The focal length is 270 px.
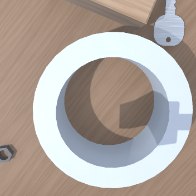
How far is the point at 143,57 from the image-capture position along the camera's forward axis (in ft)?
0.569

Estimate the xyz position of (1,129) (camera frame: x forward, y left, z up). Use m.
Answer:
(0.230, 0.084, -0.027)

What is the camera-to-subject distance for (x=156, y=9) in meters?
0.215

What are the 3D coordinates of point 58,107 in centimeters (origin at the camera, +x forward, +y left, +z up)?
(18.9, 2.8, -0.7)

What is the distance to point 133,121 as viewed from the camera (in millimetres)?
229

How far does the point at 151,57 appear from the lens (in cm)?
17.3

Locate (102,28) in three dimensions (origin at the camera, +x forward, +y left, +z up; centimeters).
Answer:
(21.7, -0.4, 5.6)

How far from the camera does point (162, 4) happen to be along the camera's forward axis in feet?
0.704

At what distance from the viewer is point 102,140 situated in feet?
0.760

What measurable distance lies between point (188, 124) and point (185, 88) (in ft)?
0.081

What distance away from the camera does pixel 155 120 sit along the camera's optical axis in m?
0.212

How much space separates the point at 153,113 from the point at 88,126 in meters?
0.056

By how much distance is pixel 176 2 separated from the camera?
214 mm

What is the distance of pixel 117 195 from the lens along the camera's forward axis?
240 mm
